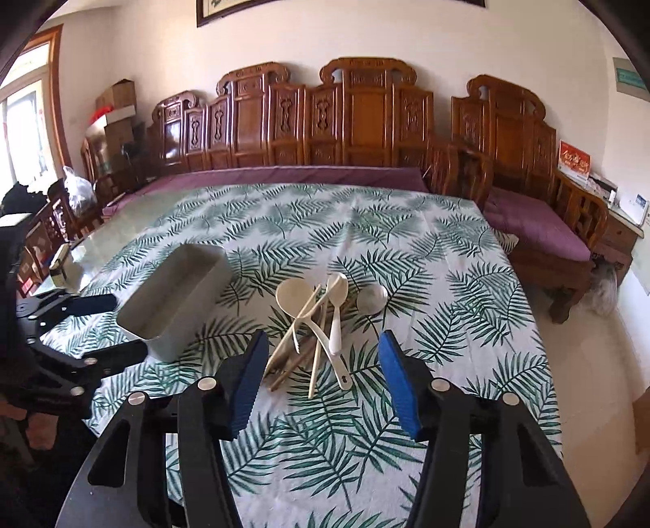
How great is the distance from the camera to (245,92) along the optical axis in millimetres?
1170

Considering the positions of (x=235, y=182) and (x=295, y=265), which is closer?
(x=295, y=265)

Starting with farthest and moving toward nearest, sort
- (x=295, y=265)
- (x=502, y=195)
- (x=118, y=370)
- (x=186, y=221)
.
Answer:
1. (x=502, y=195)
2. (x=186, y=221)
3. (x=295, y=265)
4. (x=118, y=370)

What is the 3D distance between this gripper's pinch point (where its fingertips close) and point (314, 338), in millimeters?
188

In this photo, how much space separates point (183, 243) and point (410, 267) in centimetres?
49.4

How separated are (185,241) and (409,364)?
1.877ft

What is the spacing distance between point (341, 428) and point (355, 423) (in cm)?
1.5

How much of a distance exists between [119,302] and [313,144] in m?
1.209

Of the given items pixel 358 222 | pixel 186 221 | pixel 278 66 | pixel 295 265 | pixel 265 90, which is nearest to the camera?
pixel 295 265

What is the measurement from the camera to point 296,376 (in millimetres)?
273

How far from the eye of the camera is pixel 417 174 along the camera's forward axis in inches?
42.72

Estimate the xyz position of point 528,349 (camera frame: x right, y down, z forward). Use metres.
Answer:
(0.298, 0.109, 0.261)

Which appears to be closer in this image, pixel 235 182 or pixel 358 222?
pixel 358 222

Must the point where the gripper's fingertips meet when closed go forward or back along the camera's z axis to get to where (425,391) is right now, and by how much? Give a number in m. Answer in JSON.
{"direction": "back", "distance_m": 0.052}

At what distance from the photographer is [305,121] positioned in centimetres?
119.1

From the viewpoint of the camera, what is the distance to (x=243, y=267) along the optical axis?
0.434 metres

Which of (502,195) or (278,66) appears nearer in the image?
(502,195)

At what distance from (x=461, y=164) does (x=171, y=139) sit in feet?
6.158

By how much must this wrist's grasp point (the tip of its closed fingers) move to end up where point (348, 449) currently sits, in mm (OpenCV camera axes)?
(24, 138, 74)

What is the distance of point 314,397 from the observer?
0.252 meters

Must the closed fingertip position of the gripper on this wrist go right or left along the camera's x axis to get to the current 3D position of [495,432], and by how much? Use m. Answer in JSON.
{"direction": "right", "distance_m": 0.054}

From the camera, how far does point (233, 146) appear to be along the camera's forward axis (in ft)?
4.422

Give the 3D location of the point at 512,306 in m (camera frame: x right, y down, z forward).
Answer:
(0.313, 0.054, 0.325)

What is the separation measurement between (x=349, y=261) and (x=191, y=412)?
0.387 metres

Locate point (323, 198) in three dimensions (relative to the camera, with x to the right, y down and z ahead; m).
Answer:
(-0.001, -0.202, 0.646)

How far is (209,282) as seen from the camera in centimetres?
34.7

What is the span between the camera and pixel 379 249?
0.456m
